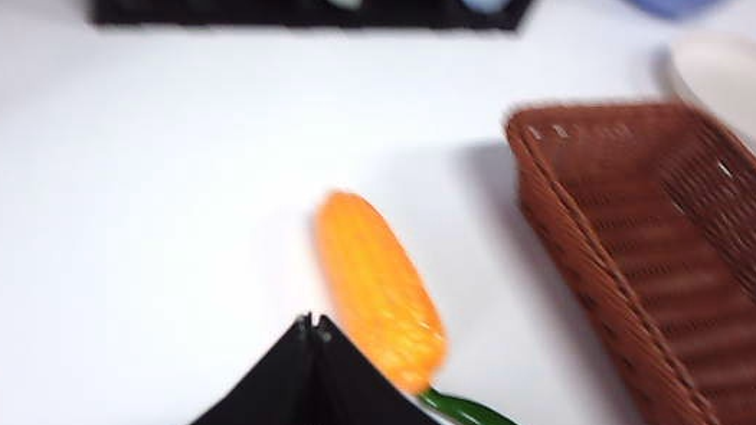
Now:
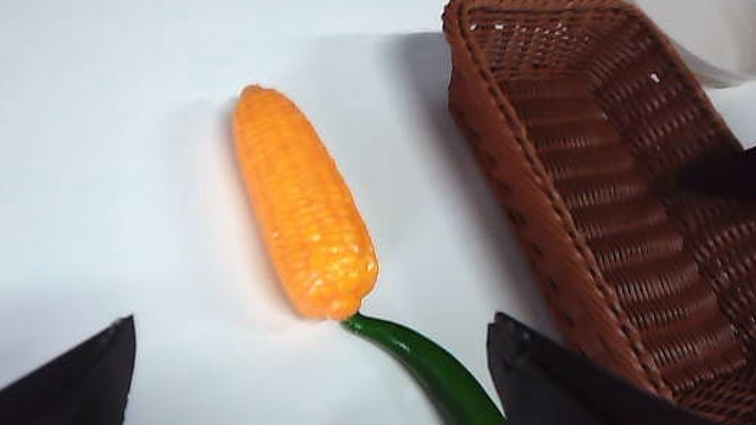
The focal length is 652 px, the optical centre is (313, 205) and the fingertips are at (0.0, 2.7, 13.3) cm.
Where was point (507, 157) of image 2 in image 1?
[573, 246]
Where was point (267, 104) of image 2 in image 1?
[345, 204]
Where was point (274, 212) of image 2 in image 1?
[351, 295]
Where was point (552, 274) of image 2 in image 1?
[625, 353]
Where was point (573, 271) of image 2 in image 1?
[642, 347]
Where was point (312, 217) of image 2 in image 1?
[385, 298]
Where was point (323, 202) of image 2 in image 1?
[394, 285]
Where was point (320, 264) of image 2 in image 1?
[391, 339]
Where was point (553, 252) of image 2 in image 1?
[623, 331]
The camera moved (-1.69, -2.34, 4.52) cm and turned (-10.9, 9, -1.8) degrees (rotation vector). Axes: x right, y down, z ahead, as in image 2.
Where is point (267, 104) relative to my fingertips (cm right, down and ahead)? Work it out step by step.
Same point in image 1: (345, 204)
Lens distortion: small
Without the rotation = (345, 204) rotated by (10.9, -9, 1.8) degrees = (244, 77)
Shift in y = 77 - 104 = -27 px
Pixels from centre = 77 - 205 = -128 px
Depth = (focal length * move down - pixels from centre * move ahead) / shift = (652 * (-2.34) - (-128) * 4.52) / (-27) = (-1525.68 - (-578.56)) / (-27) = -947.12 / (-27) = 35.1 cm
Right of the camera = (x - centre x) * depth / focal length = (267 - 313) * 35.1 / 652 = -2.5 cm
Down from the camera = (y - centre y) * depth / focal length = (104 - 205) * 35.1 / 652 = -5.4 cm
From the fingertips = (right, down, depth) - fingertips = (-2.5, -5.4, 35.1) - (0.0, 2.7, 13.3) = (-2.5, -8.1, 21.8) cm
Between the fingers? no
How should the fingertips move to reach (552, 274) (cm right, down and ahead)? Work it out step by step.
Same point in image 1: (625, 353)
Lens distortion: small
Without the rotation = (625, 353) rotated by (10.9, -9, 1.8) degrees = (499, 229)
Shift in x = 499 - 552 = -53 px
Pixels from centre = 499 - 313 = 186 px
Depth = (focal length * move right - pixels from centre * move ahead) / shift = (652 * (-1.69) - 186 * 4.52) / (-53) = (-1101.88 - 840.72) / (-53) = -1942.6 / (-53) = 36.7 cm
Right of the camera = (x - centre x) * depth / focal length = (552 - 313) * 36.7 / 652 = 13.5 cm
Down from the camera = (y - centre y) * depth / focal length = (274 - 205) * 36.7 / 652 = 3.9 cm
From the fingertips = (right, down, depth) - fingertips = (13.5, 3.9, 36.7) - (0.0, 2.7, 13.3) = (13.5, 1.2, 23.4) cm
Between the fingers? no
